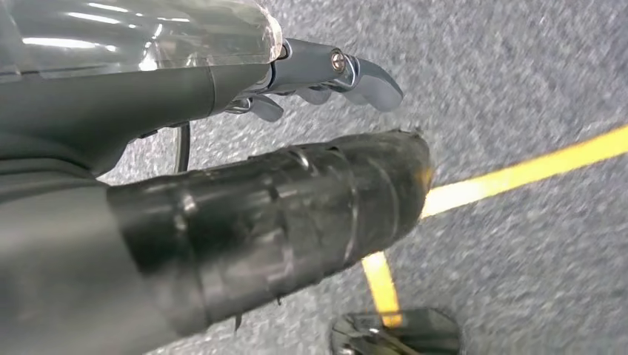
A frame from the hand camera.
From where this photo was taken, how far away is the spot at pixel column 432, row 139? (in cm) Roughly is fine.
64 cm
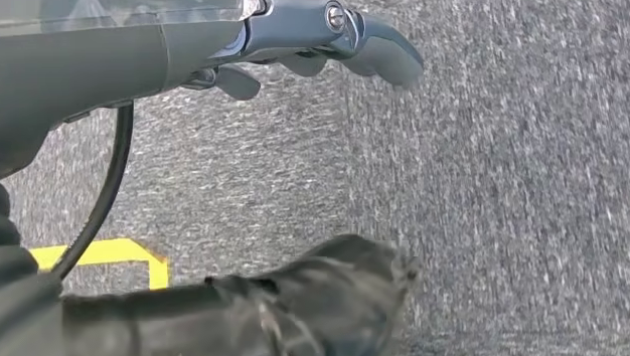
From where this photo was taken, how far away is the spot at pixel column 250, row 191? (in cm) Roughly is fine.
75 cm
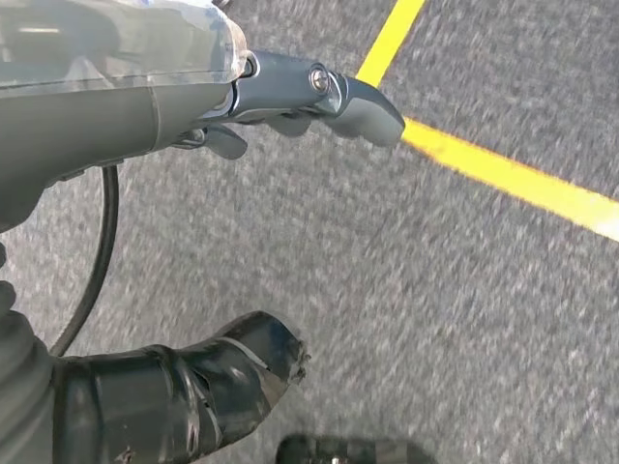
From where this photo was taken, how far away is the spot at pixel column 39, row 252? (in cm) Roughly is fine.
87 cm
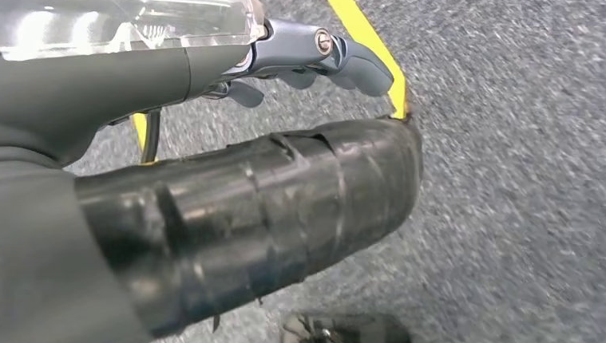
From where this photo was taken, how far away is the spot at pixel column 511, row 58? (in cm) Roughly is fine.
61 cm
